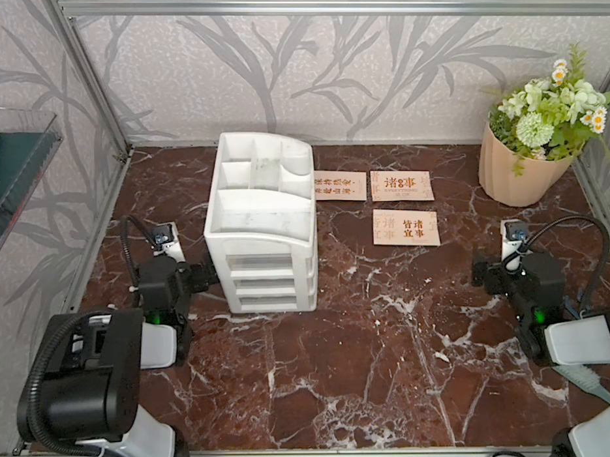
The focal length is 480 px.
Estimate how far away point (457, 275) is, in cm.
99.3
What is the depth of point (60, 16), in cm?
95.5
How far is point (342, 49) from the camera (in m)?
1.07
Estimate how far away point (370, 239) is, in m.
1.05
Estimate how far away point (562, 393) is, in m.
0.85
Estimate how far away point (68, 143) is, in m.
1.04
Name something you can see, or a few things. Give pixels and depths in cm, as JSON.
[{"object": "beige flower pot", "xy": [500, 182], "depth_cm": 103.9}, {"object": "white green artificial flowers", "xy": [552, 117], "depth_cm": 84.2}, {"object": "green cloth", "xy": [4, 171], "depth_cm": 75.2}]
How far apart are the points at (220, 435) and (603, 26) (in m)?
1.10
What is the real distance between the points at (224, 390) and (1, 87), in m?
0.66
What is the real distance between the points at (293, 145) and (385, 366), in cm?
44.2
